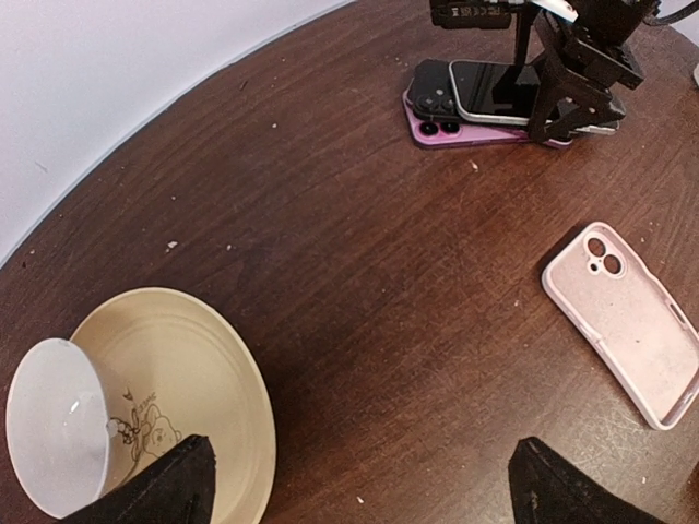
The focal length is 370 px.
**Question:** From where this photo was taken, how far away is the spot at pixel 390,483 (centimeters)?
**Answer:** 19.7

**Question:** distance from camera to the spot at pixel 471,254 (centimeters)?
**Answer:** 24.4

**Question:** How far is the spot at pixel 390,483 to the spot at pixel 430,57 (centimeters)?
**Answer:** 37.4

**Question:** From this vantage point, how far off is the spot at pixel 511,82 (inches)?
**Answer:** 10.2

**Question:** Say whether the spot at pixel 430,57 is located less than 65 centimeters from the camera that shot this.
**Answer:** Yes

